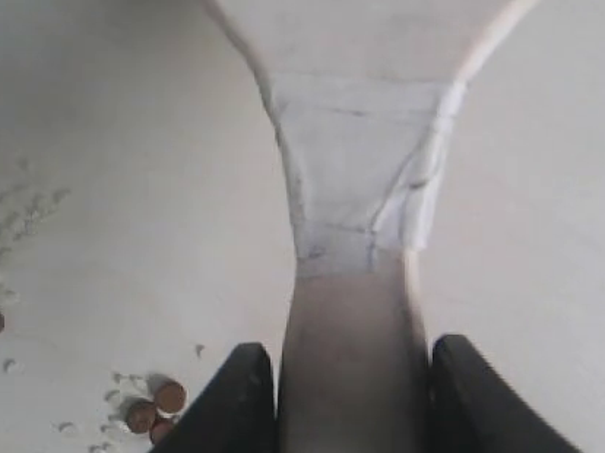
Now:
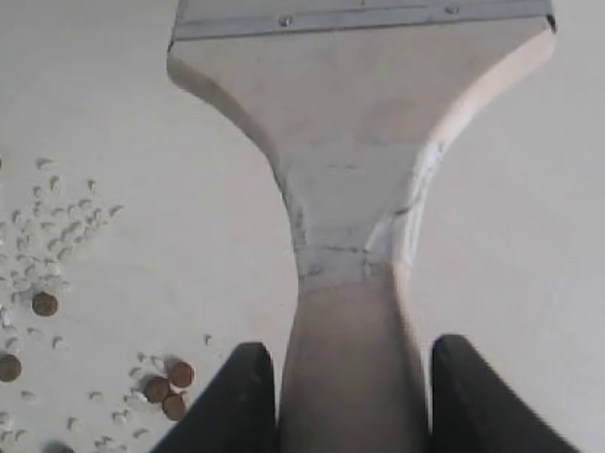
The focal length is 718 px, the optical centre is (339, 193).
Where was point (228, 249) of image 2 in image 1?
[213, 234]
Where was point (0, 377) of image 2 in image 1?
out of view
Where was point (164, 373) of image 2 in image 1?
[148, 395]
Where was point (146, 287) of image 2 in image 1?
[113, 290]
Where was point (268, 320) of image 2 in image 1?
[272, 321]
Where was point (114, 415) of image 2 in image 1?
[92, 449]
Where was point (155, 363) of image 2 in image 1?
[136, 383]
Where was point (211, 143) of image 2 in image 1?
[176, 99]
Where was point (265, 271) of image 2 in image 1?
[263, 259]
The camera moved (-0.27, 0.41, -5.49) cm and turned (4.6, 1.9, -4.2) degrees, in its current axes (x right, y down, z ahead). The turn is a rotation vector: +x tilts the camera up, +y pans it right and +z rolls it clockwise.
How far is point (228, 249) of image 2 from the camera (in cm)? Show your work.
Match in image 1: (213, 234)
Lens distortion: small
Corrected for the turn = (213, 234) rotated by (-4.6, -1.9, 4.2) degrees = (182, 282)
Disparity in x = 182 - 228 = -46 px
Pixels from centre = 182 - 339 = -157 px
Depth = (focal length · move right - pixels from centre · move ahead) / disparity = (718 · (-0.27) - (-157) · (-5.49)) / (-46) = (-193.86 - 861.93) / (-46) = -1055.79 / (-46) = 23.0 cm
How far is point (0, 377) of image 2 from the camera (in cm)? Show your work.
Match in image 1: out of view, so can't triangulate
Estimated depth ≈ 22.8 cm
